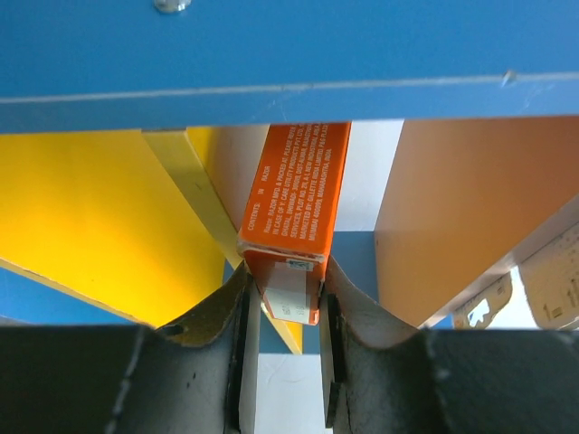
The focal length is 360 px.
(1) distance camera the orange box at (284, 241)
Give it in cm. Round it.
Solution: 9 centimeters
